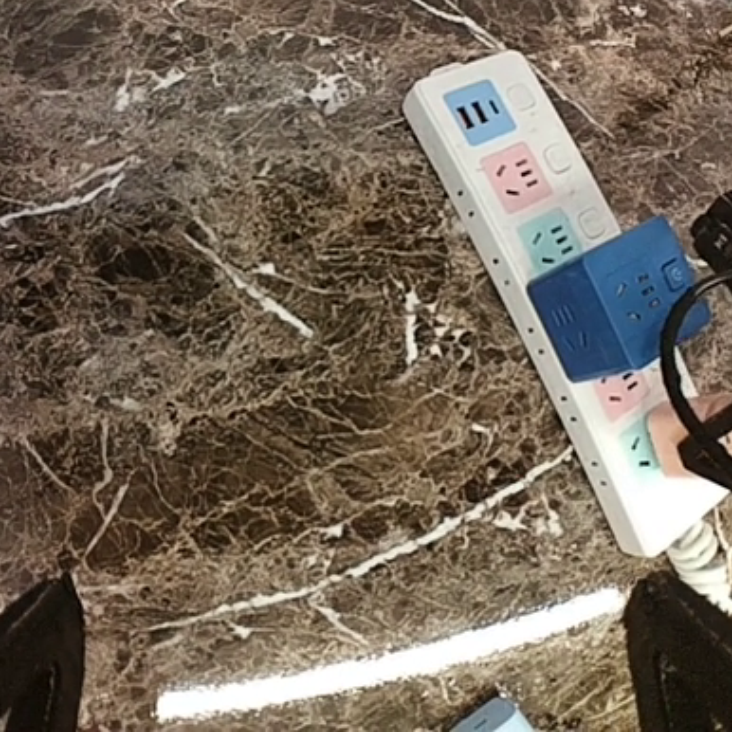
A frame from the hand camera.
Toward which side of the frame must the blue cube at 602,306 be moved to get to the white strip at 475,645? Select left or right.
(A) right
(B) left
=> B
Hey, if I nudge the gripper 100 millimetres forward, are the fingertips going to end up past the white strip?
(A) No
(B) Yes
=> A
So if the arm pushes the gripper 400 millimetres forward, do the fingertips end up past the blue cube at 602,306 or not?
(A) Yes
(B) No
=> A
